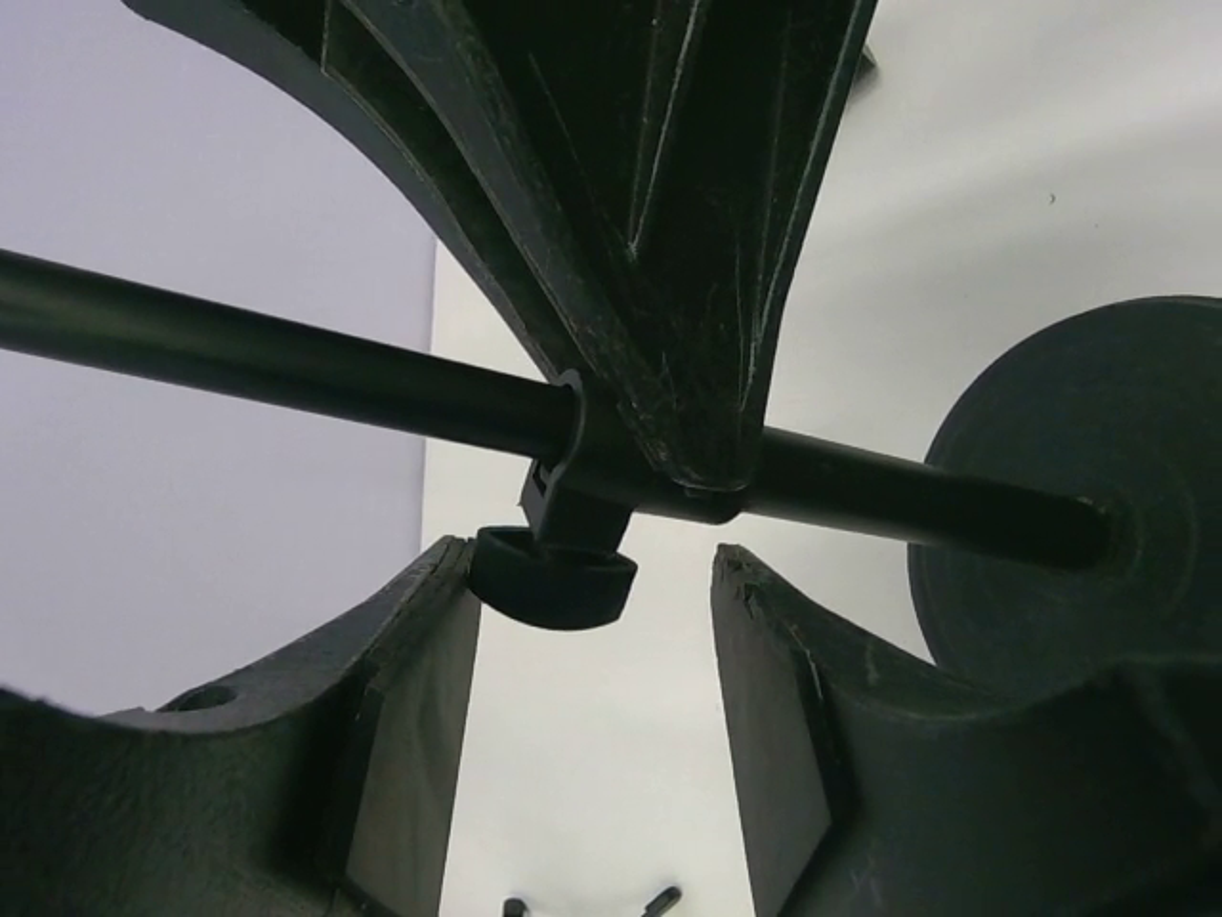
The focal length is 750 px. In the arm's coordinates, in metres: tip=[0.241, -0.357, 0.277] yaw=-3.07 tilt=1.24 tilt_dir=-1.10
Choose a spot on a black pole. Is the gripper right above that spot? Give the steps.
Black pole: pixel (62, 314)
Going straight down, the gripper lands at: (1049, 573)
Error right in the image ≈ 0.004 m
Error up in the image ≈ 0.026 m
Image right, in the arm's axes = (cos(yaw), sin(yaw)) = (cos(-3.07), sin(-3.07)) = (-0.997, -0.072)
Image up, in the arm's axes = (-sin(yaw), cos(yaw)) = (0.072, -0.997)
Move = error right * image right + error up * image up = 0.004 * (-0.997, -0.072) + 0.026 * (0.072, -0.997) = (-0.002, -0.026) m
Goal = tip + move = (0.241, -0.357) + (-0.002, -0.026) = (0.239, -0.383) m
Distance to move = sqrt((-0.002)^2 + (-0.026)^2) = 0.026 m
Lined up (within 0.02 m)? 0.026 >= 0.02, so no
